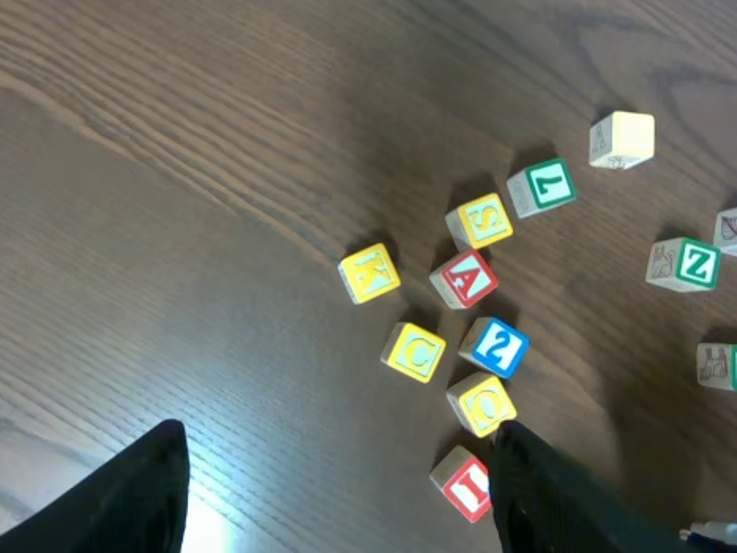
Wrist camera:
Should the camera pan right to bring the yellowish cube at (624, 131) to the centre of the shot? Yes.
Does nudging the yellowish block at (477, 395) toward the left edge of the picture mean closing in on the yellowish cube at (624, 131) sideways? No.
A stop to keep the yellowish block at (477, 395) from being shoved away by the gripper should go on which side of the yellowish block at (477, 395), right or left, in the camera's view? Right.
